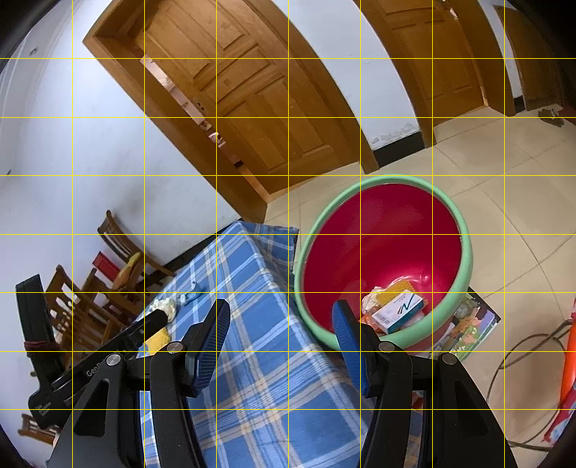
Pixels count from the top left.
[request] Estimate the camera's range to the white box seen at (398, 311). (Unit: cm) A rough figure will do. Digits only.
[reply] 33
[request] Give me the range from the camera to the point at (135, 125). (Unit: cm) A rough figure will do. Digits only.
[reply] 104
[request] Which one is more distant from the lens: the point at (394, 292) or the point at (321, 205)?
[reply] point at (321, 205)
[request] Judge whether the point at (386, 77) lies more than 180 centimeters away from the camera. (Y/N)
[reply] N.
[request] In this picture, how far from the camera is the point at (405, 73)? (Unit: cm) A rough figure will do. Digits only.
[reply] 78
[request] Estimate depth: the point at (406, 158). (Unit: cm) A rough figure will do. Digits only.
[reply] 113
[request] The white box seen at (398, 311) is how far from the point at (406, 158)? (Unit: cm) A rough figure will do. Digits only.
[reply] 116
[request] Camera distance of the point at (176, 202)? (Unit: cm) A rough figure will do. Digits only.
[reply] 149
